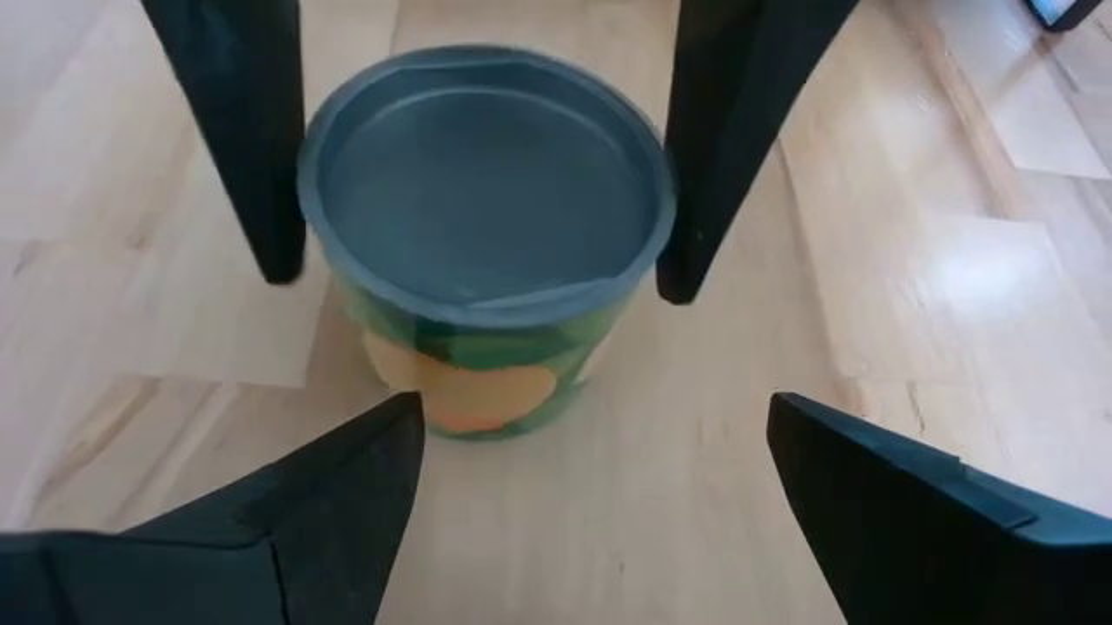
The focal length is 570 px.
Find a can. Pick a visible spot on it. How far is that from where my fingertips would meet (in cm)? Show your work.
Where the fingertips would meet: pixel (607, 413), depth ≈ 10.9 cm
Can: pixel (487, 226), depth ≈ 10.2 cm
Ahead = object depth - fingertip depth = 10.2 - 10.9 = -0.7 cm
Right of the fingertips ≈ -2.2 cm
Down from the fingertips ≈ -3.5 cm
Total distance = √(ahead² + right² + down²) = √((-0.7)² + (-2.2)² + (-3.5)²) = 4.2 cm
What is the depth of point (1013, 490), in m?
0.067
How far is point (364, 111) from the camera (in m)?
0.108
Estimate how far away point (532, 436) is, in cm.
13.4
